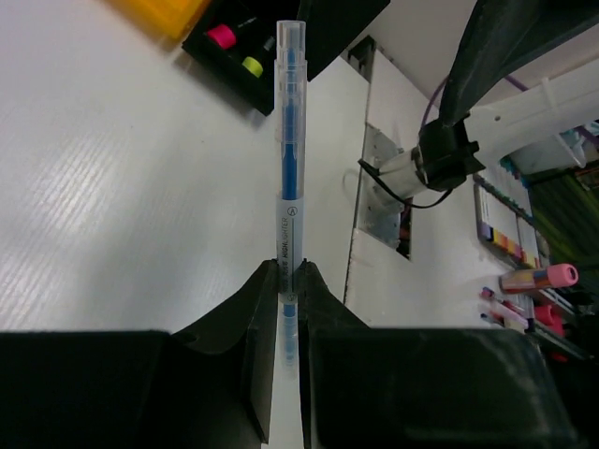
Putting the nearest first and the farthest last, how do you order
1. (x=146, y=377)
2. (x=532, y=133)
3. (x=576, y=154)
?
(x=146, y=377) < (x=532, y=133) < (x=576, y=154)

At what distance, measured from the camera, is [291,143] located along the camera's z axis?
117mm

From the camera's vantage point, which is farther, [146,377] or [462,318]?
[462,318]

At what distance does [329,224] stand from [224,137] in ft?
0.580

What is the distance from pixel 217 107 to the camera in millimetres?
430

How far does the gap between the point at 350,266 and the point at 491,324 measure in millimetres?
380

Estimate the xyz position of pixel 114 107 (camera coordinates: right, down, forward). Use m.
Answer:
(-0.181, -0.113, 0.350)

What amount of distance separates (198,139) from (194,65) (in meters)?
0.096

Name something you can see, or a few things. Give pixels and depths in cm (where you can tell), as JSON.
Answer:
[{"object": "blue core", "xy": [289, 159], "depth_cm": 11.9}, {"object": "black bin", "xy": [211, 58], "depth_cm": 40.2}, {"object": "yellow-orange bin", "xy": [164, 11]}]

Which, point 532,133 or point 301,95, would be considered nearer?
point 301,95

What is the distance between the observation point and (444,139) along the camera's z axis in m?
0.470

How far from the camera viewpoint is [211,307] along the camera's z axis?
14.00 inches

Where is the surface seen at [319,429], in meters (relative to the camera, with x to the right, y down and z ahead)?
(0.001, 0.016, 0.029)

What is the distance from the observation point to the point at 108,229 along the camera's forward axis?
12.42 inches

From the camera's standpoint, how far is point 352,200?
0.540 metres

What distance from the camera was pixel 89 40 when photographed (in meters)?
0.353

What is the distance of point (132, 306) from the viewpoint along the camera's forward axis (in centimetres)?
31.0

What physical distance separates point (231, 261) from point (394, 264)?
0.274 meters
